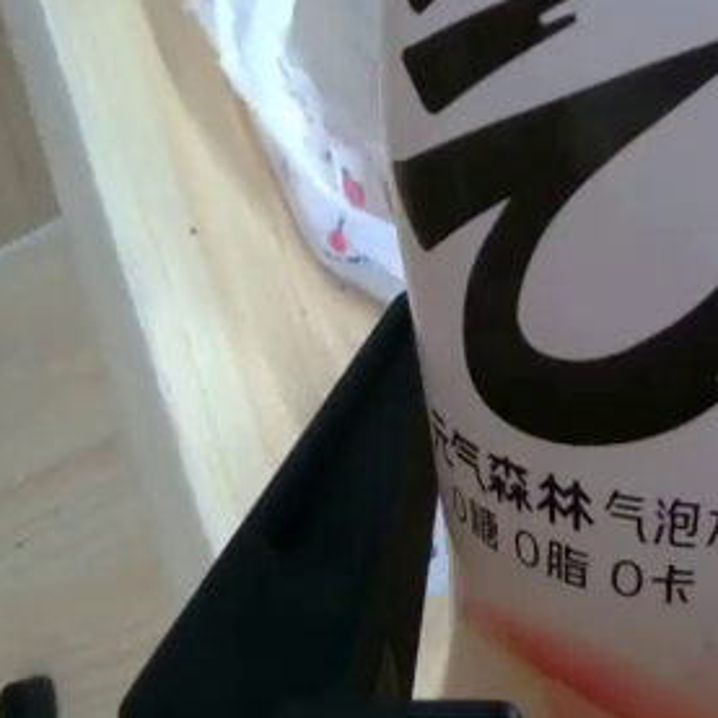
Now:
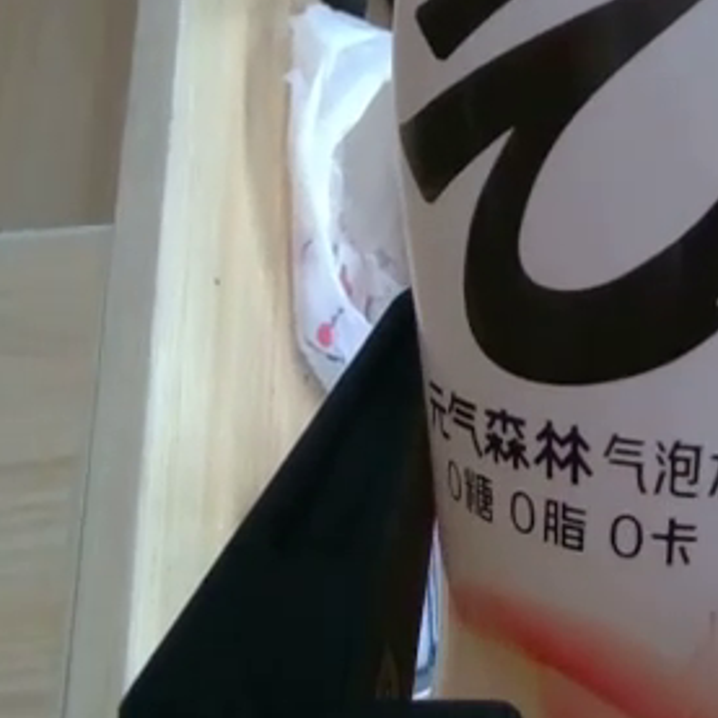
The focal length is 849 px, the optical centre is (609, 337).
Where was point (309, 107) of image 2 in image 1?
[222, 24]
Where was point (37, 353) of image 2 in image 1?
[47, 358]
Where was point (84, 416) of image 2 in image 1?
[106, 397]
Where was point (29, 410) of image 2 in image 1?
[62, 409]
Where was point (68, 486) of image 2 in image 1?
[119, 461]
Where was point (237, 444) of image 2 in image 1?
[284, 369]
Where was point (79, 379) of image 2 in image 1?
[88, 368]
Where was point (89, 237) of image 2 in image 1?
[44, 238]
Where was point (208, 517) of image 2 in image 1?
[277, 441]
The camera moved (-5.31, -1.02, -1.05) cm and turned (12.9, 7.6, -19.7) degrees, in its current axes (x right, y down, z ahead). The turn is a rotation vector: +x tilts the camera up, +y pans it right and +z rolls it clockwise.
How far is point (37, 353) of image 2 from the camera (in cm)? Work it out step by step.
Match in image 1: (47, 358)
Lens distortion: small
Corrected for the turn = (47, 358) rotated by (-12.9, -7.6, 19.7) degrees = (-138, 326)
Disparity in x = -138 − 37 = -175 px
Pixels from centre = -138 − 609 = -747 px
Depth = (focal length × move right − pixels from centre × move ahead) / disparity = (849 × (-5.31) − (-747) × (-1.05)) / (-175) = (-4508.19 − 784.35) / (-175) = -5292.54 / (-175) = 30.2 cm
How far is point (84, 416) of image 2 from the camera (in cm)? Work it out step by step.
Match in image 1: (106, 397)
Lens distortion: small
Corrected for the turn = (106, 397) rotated by (-12.9, -7.6, 19.7) degrees = (-94, 389)
Disparity in x = -94 − 84 = -178 px
Pixels from centre = -94 − 609 = -703 px
Depth = (focal length × move right − pixels from centre × move ahead) / disparity = (849 × (-5.31) − (-703) × (-1.05)) / (-178) = (-4508.19 − 738.15) / (-178) = -5246.34 / (-178) = 29.5 cm
